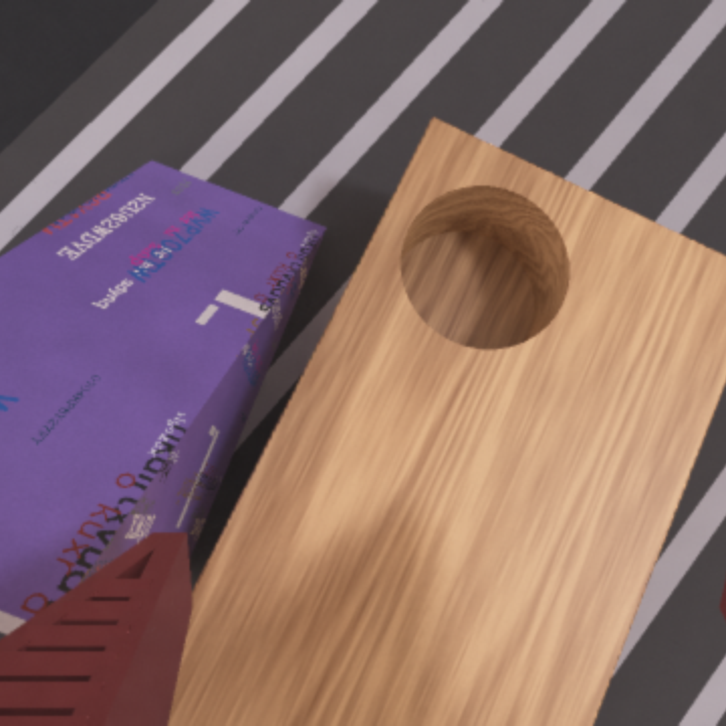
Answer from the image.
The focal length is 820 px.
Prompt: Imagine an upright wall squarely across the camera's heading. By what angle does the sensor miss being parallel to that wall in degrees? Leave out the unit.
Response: 78

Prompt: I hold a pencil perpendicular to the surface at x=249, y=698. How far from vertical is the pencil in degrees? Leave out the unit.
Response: 0

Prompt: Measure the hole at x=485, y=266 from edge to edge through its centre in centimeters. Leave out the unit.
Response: 4.4

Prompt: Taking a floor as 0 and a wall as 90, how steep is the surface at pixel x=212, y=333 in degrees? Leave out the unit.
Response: 47

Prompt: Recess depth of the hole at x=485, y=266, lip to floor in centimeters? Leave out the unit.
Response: 3.5

